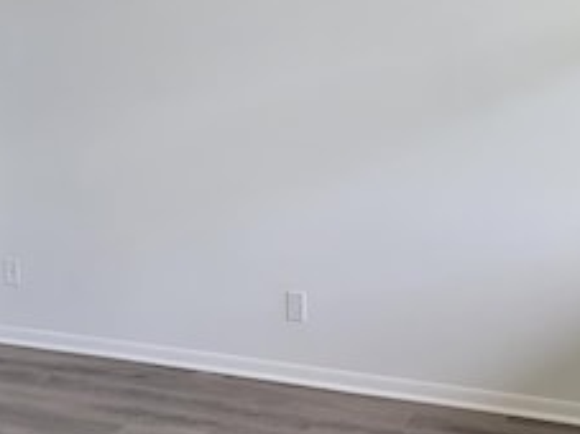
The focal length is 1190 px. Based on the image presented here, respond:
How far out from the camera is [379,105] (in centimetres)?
411

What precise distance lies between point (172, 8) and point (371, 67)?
31.2 inches

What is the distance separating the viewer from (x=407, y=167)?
4.13m

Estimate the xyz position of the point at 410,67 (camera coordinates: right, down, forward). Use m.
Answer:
(0.40, -0.50, 4.05)

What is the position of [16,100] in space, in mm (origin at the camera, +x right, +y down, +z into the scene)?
(-1093, -465, 4673)

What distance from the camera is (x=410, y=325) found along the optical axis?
14.0 ft

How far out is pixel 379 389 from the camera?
14.3 ft

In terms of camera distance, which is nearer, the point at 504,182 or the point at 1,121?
the point at 504,182

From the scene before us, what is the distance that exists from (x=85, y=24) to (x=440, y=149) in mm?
1448

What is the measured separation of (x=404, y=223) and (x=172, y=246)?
93 cm

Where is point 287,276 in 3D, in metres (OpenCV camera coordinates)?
(-0.01, 0.22, 4.40)

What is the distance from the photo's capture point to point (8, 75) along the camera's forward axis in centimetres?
467

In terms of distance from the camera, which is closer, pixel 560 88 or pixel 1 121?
pixel 560 88

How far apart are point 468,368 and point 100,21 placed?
1.86 metres

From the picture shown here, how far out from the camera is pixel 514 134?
397 centimetres

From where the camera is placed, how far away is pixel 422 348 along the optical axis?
168 inches

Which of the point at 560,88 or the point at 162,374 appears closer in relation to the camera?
the point at 560,88

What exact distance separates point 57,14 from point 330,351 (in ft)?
5.43

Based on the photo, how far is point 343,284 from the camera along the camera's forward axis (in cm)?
432

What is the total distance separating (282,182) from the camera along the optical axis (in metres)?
4.32

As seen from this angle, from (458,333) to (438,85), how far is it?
0.86 metres
